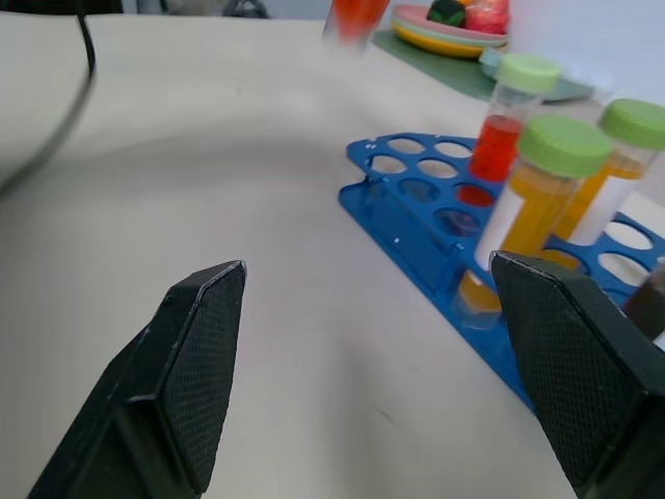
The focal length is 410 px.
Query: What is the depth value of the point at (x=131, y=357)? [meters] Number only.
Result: 0.062
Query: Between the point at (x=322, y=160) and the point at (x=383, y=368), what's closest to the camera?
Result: point at (x=383, y=368)
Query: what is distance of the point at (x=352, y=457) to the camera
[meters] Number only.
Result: 0.171
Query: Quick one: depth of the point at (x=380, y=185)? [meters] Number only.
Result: 0.259
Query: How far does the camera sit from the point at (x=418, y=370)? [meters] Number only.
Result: 0.209
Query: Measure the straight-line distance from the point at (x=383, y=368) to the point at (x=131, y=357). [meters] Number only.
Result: 0.163
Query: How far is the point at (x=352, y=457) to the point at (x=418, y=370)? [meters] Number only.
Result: 0.058
